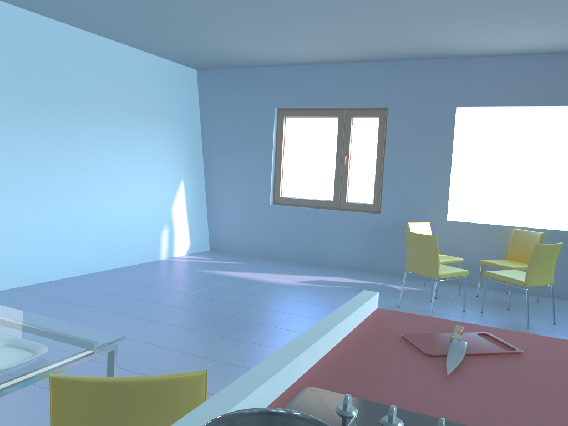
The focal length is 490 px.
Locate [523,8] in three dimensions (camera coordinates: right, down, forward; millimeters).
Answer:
(1830, -1559, 3753)

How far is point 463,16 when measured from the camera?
402 centimetres

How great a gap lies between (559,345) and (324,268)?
4760 millimetres

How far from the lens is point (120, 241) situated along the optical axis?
17.8ft

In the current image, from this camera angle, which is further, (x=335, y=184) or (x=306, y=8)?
(x=335, y=184)

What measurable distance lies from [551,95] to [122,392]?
5.25 metres

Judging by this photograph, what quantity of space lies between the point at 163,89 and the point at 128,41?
2.70 feet

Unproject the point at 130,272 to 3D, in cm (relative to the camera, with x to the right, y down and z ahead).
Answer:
(-165, 63, 529)

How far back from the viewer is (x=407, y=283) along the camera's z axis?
5.47 metres

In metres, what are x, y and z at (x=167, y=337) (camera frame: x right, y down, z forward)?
(-0.79, 0.85, 3.35)

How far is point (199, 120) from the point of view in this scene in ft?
22.5

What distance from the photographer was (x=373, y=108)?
19.3 feet

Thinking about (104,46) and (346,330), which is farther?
(104,46)

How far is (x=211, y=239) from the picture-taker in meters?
6.90

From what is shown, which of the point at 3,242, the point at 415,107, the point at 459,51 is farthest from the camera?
the point at 415,107

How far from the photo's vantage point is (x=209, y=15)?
435cm

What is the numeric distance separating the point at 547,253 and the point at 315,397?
3748 mm

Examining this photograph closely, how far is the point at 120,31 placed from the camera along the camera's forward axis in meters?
5.03

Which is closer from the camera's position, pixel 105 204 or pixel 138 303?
pixel 138 303

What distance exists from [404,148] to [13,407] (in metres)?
4.61

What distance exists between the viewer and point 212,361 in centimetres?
298

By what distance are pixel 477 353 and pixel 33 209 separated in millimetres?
4314

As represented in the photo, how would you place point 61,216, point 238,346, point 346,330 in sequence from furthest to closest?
1. point 61,216
2. point 238,346
3. point 346,330
